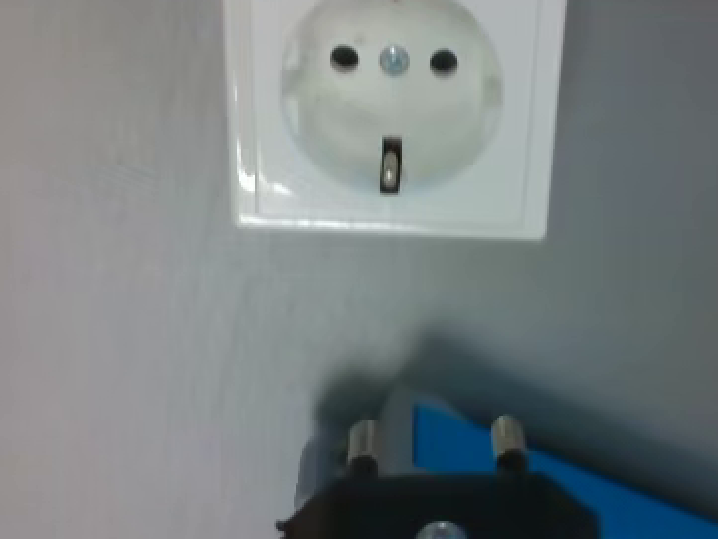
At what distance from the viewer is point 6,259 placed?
0.951 ft

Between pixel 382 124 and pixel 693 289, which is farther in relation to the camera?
pixel 693 289

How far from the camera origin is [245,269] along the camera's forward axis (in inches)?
11.29

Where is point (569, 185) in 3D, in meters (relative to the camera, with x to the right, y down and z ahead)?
(0.048, -0.019, 0.273)

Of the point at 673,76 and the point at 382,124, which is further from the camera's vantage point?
the point at 673,76

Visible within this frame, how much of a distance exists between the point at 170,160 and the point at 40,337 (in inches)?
2.30

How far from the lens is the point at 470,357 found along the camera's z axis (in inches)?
11.55

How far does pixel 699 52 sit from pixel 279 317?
0.374 feet

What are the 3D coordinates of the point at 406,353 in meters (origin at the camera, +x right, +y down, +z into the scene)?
(0.012, 0.020, 0.294)

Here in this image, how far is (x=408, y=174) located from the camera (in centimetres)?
22.7

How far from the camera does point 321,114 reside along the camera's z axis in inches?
8.97

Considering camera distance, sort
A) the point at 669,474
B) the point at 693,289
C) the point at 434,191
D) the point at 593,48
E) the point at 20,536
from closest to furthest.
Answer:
1. the point at 434,191
2. the point at 593,48
3. the point at 693,289
4. the point at 669,474
5. the point at 20,536

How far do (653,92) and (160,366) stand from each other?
135 millimetres

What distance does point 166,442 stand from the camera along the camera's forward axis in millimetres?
310

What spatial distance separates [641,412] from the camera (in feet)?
0.976

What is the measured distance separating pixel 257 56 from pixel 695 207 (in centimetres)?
11.4

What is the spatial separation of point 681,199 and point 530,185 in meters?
0.064

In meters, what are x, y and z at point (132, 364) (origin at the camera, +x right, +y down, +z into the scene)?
(-0.056, 0.024, 0.301)

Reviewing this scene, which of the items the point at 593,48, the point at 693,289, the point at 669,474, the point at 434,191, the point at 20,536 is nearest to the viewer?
the point at 434,191

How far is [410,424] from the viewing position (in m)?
0.285

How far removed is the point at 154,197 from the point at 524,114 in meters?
0.100

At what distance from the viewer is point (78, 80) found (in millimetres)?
269

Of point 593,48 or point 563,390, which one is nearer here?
point 593,48
